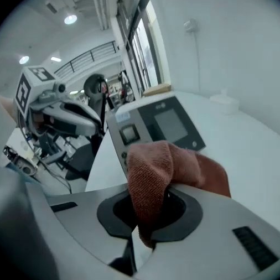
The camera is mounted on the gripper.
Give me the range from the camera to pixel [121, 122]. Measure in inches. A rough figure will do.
5 in
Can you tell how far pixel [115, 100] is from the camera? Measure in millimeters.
3586 mm
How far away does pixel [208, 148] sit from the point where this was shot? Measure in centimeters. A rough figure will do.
16 cm
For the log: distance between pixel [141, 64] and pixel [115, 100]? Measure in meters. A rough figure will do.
2.01 m
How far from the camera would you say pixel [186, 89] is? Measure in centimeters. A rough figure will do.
59 cm
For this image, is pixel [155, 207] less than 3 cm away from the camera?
no
